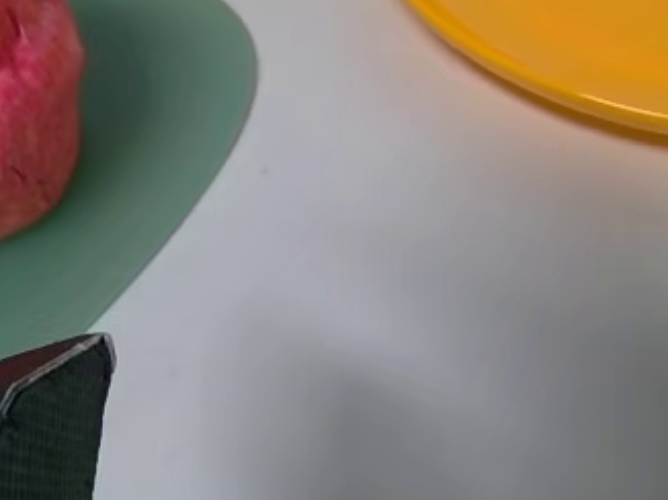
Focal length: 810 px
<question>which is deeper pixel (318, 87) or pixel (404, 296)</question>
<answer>Pixel (318, 87).</answer>
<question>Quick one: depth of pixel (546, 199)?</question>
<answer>Approx. 18.7cm.</answer>
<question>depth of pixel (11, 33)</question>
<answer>Approx. 15.5cm.</answer>
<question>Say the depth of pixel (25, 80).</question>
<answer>Approx. 15.7cm.</answer>
